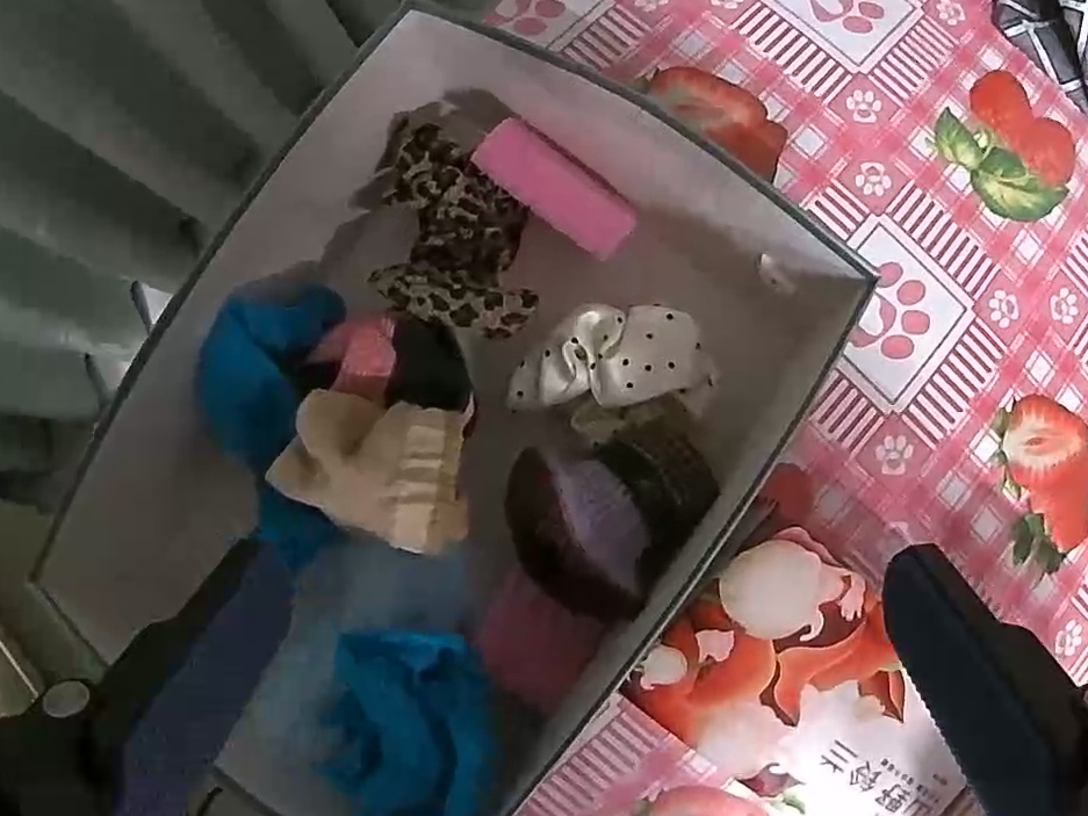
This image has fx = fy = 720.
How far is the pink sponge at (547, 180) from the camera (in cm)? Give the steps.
Actual size ≈ 6.9 cm
Edge pixels: (487, 135), (624, 239)
Apparent size = √((624 − 487)² + (239 − 135)²) = 172 px
Depth = focal length × actual size / apparent size = 720 × 6.9 / 172 = 28.9 cm
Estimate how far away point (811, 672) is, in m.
0.231
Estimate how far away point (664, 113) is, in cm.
23.2
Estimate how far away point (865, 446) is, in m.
0.308
